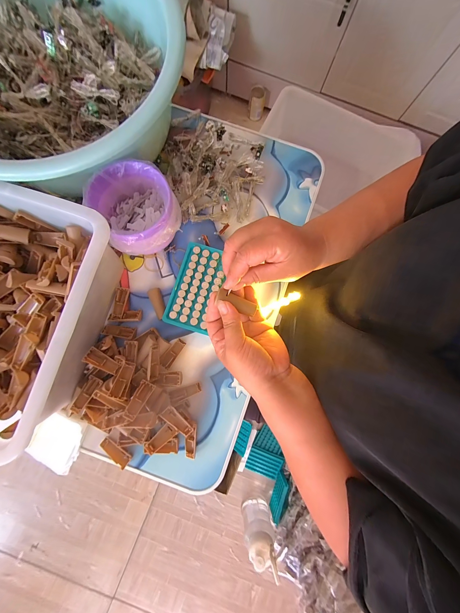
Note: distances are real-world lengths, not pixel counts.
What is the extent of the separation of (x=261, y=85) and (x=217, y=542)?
1.718 metres

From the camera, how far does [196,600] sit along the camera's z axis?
2.486ft

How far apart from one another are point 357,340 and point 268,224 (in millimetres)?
143

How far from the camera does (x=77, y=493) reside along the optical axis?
31.42 inches

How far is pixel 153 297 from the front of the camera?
1.155ft

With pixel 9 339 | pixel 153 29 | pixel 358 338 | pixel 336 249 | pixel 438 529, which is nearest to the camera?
pixel 438 529

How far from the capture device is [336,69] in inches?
30.86

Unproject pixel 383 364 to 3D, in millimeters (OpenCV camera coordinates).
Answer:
(129, 49, 189)

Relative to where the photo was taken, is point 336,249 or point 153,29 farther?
point 153,29

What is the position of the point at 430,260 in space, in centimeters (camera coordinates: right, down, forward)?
(17.2, -3.9, 19.3)

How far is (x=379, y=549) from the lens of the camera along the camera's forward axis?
18.0cm

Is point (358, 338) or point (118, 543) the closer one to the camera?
point (358, 338)

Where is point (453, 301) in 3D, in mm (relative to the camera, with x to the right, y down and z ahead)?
(178, -4, 180)

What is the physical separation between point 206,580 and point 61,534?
519 millimetres

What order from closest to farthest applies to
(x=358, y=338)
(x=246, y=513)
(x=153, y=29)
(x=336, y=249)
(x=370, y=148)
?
(x=358, y=338) → (x=336, y=249) → (x=153, y=29) → (x=370, y=148) → (x=246, y=513)

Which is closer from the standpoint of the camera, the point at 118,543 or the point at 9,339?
the point at 9,339

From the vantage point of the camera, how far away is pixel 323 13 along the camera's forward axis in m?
0.661

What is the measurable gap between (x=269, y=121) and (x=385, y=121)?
53.2 cm

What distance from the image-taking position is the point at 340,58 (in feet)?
2.475

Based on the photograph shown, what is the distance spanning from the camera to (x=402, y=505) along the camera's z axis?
0.164 metres

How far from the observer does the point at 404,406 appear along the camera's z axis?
0.566 ft

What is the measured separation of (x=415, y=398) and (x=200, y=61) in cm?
103.9

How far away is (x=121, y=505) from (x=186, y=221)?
99.9 cm
